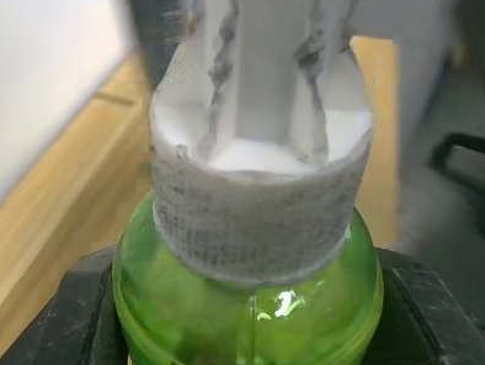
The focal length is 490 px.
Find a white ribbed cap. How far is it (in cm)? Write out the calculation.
Position in the image: (262, 120)
Endpoints: (152, 106), (368, 106)
Apparent size = 368 - 152 = 216 px
Physical size ~ 2.4 cm
Depth = focal length * physical size / apparent size = 490 * 2.4 / 216 = 5.4 cm
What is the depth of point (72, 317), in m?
0.067
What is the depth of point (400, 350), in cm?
6.8
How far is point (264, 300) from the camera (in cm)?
6.1
